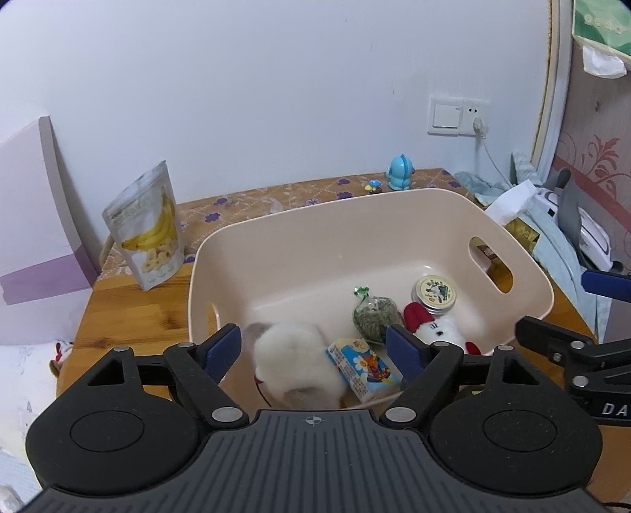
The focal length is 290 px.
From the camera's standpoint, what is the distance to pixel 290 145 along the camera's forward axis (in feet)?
1.770

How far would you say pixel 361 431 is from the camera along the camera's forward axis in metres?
0.055

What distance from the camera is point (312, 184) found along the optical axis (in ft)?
1.906

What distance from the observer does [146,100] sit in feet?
1.356

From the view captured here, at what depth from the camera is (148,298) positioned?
0.375 metres

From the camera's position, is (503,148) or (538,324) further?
(503,148)

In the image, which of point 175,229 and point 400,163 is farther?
point 400,163

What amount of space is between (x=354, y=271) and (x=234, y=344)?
0.253 metres

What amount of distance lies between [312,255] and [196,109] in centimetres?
36.1

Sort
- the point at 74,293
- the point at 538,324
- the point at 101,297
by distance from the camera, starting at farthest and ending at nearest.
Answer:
the point at 74,293
the point at 101,297
the point at 538,324

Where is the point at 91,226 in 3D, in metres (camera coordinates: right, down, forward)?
(-0.518, -0.074, 0.537)

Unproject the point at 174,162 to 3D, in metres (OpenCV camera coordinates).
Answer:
(-0.272, -0.187, 0.508)

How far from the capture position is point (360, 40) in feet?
1.391

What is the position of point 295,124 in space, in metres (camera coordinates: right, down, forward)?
(-0.036, -0.252, 0.516)

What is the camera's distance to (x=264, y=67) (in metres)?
0.432

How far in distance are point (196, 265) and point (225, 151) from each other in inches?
13.94

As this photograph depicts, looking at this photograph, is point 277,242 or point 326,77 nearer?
point 277,242

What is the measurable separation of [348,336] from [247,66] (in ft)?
1.509

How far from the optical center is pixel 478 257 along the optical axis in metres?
0.303

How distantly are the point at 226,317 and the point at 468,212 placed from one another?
11.44 inches

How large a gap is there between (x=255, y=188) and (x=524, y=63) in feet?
2.417

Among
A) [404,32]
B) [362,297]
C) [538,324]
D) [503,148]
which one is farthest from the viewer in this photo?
[503,148]

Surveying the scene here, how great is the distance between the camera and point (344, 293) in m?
0.358
